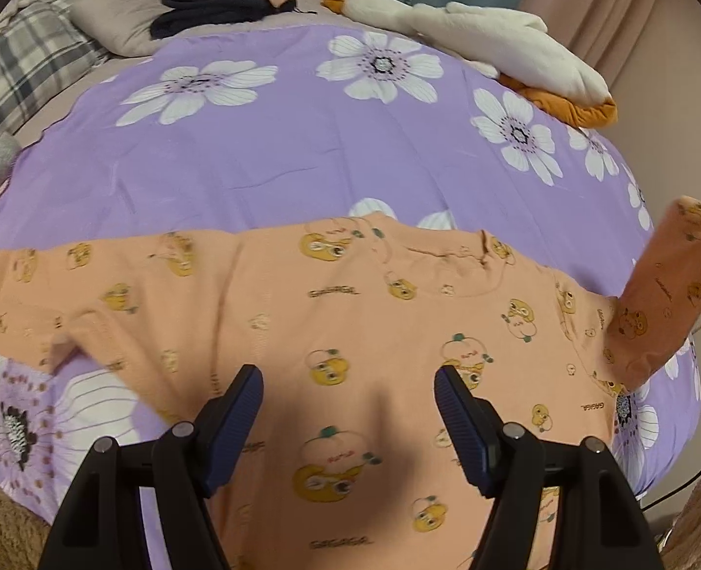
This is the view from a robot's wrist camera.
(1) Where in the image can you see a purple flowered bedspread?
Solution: (278, 158)
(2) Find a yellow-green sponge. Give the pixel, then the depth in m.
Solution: I don't see the yellow-green sponge anywhere in the frame.
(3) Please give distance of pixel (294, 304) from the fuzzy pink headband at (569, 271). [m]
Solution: I don't see any fuzzy pink headband in this image.
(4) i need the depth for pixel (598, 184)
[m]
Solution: It's roughly 0.507 m from the lens.
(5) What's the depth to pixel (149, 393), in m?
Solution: It's about 0.112 m away.
